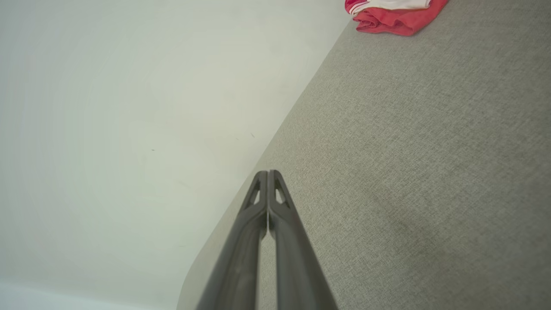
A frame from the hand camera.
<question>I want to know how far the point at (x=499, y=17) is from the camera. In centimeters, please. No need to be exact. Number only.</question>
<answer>15</answer>
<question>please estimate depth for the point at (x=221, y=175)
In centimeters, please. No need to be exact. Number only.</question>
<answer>65</answer>
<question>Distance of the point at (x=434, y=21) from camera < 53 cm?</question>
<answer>Yes.</answer>
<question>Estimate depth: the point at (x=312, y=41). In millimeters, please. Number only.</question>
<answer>540</answer>
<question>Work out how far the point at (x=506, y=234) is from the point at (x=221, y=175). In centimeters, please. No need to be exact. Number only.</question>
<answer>62</answer>
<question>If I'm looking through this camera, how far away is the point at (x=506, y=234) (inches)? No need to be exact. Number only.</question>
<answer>4</answer>
